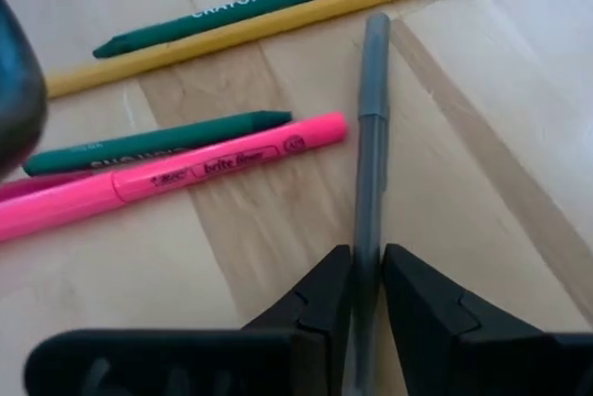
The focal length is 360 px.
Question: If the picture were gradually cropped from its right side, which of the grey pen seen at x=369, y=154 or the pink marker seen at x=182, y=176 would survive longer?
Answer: the pink marker

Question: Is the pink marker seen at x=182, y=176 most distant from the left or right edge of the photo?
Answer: right

